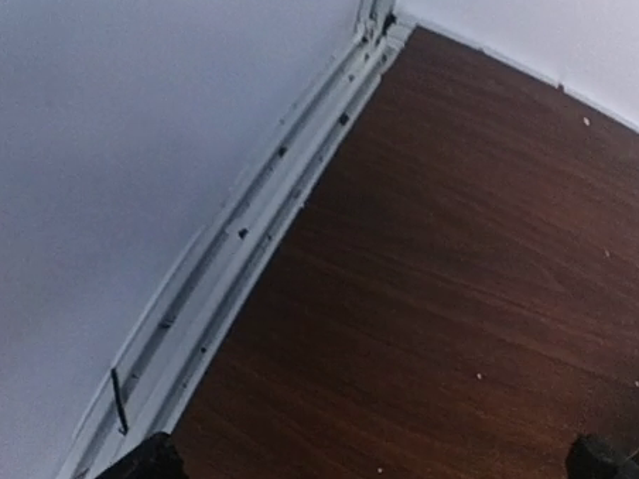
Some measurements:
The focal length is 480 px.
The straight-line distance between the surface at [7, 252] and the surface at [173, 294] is 0.14m.
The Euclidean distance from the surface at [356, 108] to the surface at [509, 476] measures 0.31m.
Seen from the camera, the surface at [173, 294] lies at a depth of 0.29m.
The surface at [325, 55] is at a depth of 0.40m.
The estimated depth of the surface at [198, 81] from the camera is 0.24m.
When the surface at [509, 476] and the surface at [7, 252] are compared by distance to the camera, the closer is the surface at [7, 252].
